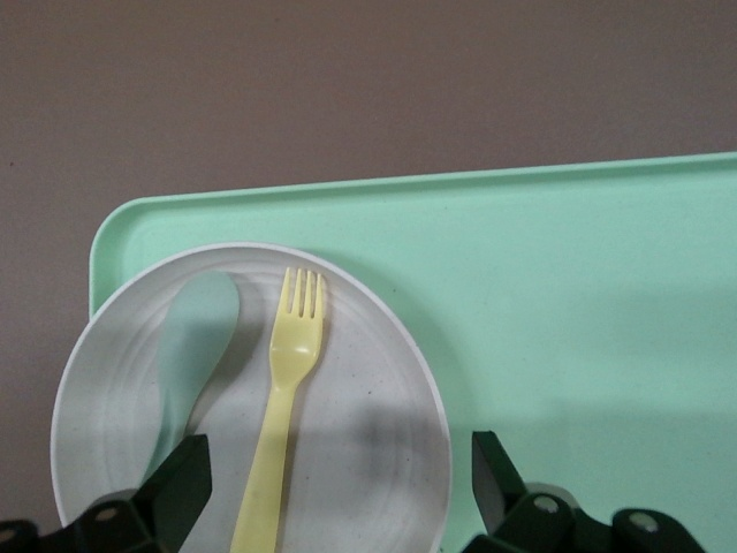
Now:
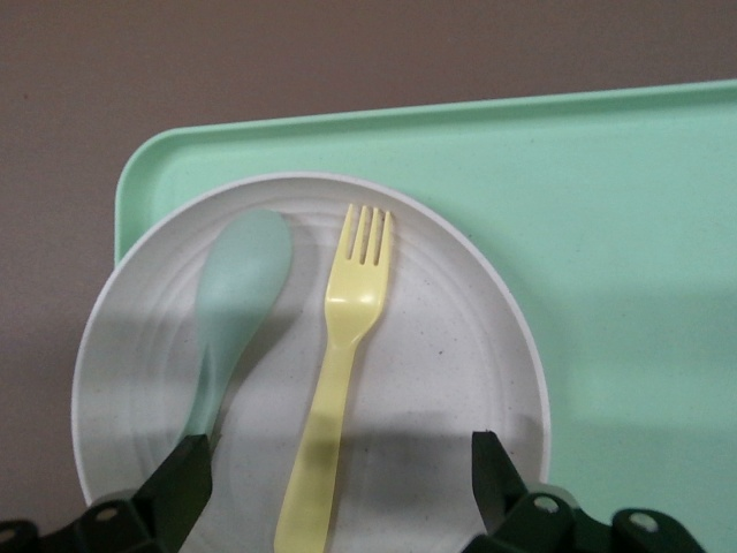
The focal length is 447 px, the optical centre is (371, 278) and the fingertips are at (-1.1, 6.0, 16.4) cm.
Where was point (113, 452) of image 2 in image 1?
[87, 463]
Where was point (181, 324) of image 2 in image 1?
[148, 367]
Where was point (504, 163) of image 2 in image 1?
[423, 227]
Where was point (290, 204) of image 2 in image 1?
[239, 265]
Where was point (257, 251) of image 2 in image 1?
[209, 308]
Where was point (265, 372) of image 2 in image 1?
[220, 410]
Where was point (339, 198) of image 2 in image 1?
[279, 262]
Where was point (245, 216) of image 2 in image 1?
[200, 276]
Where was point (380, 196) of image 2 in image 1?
[312, 263]
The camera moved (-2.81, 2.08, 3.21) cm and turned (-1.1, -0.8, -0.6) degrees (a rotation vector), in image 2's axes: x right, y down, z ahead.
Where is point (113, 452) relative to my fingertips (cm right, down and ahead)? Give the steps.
In image 1: (87, 463)
Lens distortion: too large to triangulate
Estimated depth ≈ 19.2 cm
Right of the camera ≈ -11.2 cm
Down from the camera ≈ 7.6 cm
From the fingertips = (right, down, depth) − fingertips = (-11.2, 7.6, 19.2) − (-1.1, 6.0, 16.4) = (-10.1, 1.6, 2.8) cm
Is that point where the fingertips would close? no
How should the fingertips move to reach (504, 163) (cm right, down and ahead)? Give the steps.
In image 1: (423, 227)
Lens distortion: small
Corrected for the turn = (423, 227) rotated by (1.1, 0.8, 0.6) degrees = (430, 219)
Shift in x = 430 − 504 = -74 px
Pixels from centre = 430 − 371 = 59 px
Depth = (focal length × move right − pixels from centre × move ahead) / shift = (447 × (-2.81) − 59 × 3.21) / (-74) = (-1256.07 − 189.39) / (-74) = -1445.46 / (-74) = 19.5 cm
Right of the camera = (x − centre x) × depth / focal length = (504 − 371) × 19.5 / 447 = 5.8 cm
Down from the camera = (y − centre y) × depth / focal length = (163 − 278) × 19.5 / 447 = -5.0 cm
From the fingertips = (right, down, depth) − fingertips = (5.8, -5.0, 19.5) − (-1.1, 6.0, 16.4) = (6.9, -11.0, 3.1) cm
Is that point where the fingertips would close? no
